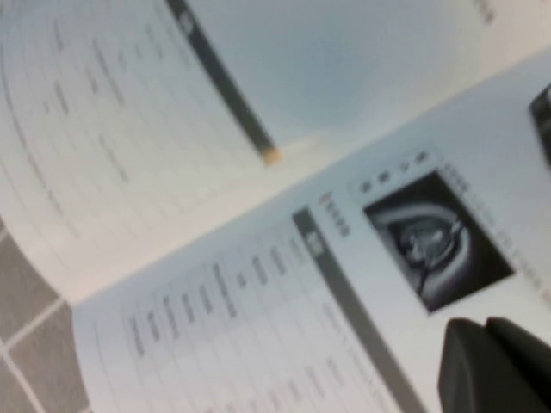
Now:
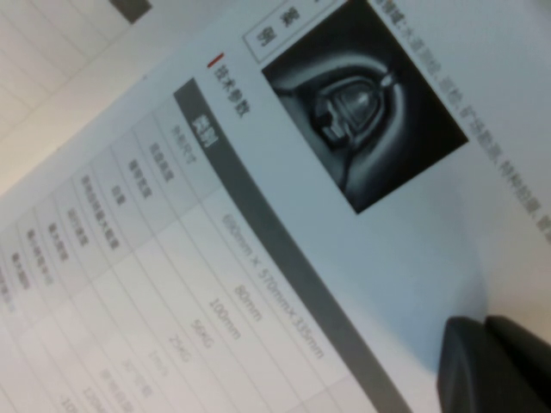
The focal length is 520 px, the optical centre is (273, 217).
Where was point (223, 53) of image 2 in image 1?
[331, 192]
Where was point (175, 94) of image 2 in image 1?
[292, 214]
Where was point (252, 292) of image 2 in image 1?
[339, 367]
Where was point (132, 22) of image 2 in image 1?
[267, 166]
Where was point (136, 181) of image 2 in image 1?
[256, 272]
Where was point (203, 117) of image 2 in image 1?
[313, 233]
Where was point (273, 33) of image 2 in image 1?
[371, 185]
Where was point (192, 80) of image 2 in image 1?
[306, 206]
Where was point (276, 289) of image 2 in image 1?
[357, 367]
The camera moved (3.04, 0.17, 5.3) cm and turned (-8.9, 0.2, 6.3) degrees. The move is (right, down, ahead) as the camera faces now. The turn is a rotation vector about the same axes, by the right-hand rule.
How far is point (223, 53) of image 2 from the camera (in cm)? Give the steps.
Same point in image 1: (331, 192)
Lens distortion: small
With the camera's turn undone = (331, 192) rotated by (8.9, -0.2, -6.3) degrees = (323, 104)
Parallax in x = 323 - 223 = 100 px
Pixels from centre = 323 - 273 = 50 px
Depth = (focal length * move right - pixels from centre * move ahead) / parallax = (520 * 3.04 - 50 * 5.3) / 100 = (1580.8 - 265) / 100 = 1315.8 / 100 = 13.2 cm
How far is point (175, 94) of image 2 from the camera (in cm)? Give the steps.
Same point in image 1: (292, 214)
Lens distortion: small
With the camera's turn undone = (292, 214) rotated by (8.9, -0.2, -6.3) degrees = (285, 131)
Parallax in x = 285 - 175 = 110 px
Pixels from centre = 285 - 273 = 12 px
Depth = (focal length * move right - pixels from centre * move ahead) / parallax = (520 * 3.04 - 12 * 5.3) / 110 = (1580.8 - 63.6) / 110 = 1517.2 / 110 = 13.8 cm
